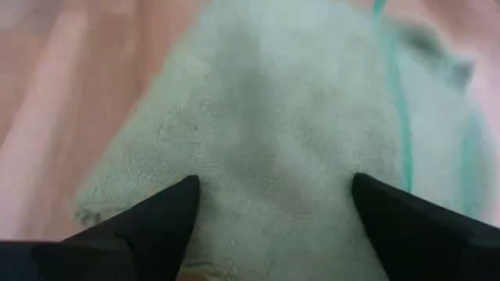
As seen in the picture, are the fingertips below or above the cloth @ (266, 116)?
Below
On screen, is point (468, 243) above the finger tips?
No
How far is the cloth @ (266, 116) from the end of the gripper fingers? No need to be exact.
About 0.04 m
